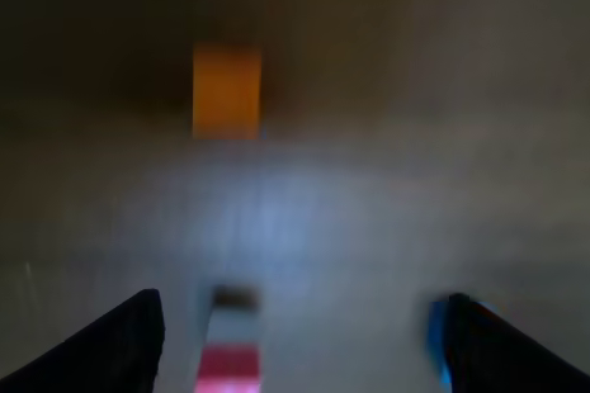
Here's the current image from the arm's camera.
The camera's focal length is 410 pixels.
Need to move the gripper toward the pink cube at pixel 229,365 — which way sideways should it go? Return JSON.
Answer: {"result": "left"}
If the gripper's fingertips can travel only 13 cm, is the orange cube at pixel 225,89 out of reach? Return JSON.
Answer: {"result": false}
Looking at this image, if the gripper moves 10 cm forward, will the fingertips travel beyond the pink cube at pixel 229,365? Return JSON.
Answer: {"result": true}
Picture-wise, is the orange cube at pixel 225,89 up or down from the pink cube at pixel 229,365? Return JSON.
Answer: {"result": "up"}
